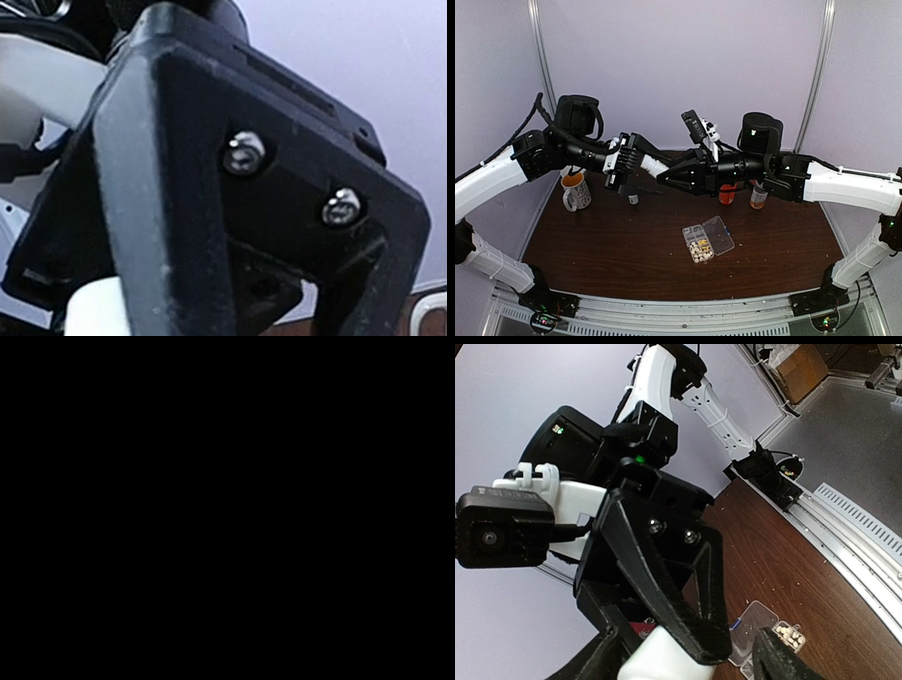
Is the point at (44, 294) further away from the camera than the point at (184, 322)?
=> Yes
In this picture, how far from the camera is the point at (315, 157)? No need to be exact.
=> 9 cm
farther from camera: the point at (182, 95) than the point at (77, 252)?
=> No
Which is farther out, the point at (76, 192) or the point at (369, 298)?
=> The point at (76, 192)
